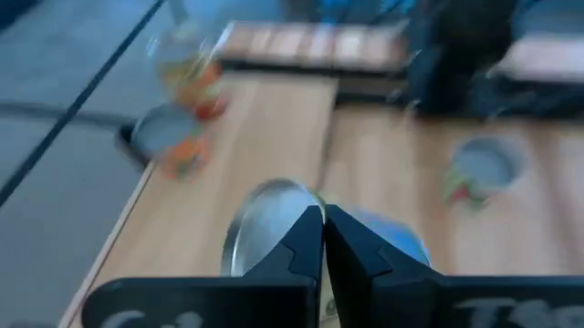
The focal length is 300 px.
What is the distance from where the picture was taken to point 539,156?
367mm

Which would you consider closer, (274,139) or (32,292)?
(274,139)

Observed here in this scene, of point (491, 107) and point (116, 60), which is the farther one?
point (116, 60)

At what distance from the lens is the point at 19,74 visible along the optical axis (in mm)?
2007

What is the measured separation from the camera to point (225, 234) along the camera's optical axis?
29.8 centimetres

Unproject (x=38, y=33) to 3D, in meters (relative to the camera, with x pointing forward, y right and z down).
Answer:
(2.274, -1.989, -1.042)

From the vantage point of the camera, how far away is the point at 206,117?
381 millimetres

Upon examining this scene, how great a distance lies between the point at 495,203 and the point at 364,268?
35.2 cm

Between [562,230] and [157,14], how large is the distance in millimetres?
2694

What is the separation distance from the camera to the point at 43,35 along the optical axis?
225.9 centimetres

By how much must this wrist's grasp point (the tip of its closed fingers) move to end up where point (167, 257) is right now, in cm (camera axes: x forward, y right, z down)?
(18.0, -13.6, 7.0)

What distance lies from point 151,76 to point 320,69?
1.76m

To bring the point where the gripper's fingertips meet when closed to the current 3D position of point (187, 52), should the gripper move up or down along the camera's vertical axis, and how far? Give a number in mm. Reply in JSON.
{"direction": "up", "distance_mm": 141}

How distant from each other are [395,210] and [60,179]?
1695 mm

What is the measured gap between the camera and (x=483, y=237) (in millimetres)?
319

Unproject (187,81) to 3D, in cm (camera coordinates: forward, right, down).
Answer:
(32.8, -12.0, -9.6)

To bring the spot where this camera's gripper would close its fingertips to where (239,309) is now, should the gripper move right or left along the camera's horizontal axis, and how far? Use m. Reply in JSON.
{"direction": "left", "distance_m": 0.017}

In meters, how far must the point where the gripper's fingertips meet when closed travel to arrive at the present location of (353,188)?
0.26

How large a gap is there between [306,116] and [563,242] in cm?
31.3

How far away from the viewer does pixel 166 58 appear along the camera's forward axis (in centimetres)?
30.6

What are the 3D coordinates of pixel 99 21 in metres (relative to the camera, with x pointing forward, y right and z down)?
(2.301, -1.535, -1.150)

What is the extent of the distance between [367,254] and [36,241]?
5.563ft

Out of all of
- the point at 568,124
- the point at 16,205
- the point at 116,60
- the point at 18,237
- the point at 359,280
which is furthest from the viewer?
the point at 116,60

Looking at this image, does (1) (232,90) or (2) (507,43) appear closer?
(2) (507,43)

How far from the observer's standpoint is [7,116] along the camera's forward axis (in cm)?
178.0

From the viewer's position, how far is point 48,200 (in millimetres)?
1388

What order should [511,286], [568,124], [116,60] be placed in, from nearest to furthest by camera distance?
[511,286]
[568,124]
[116,60]
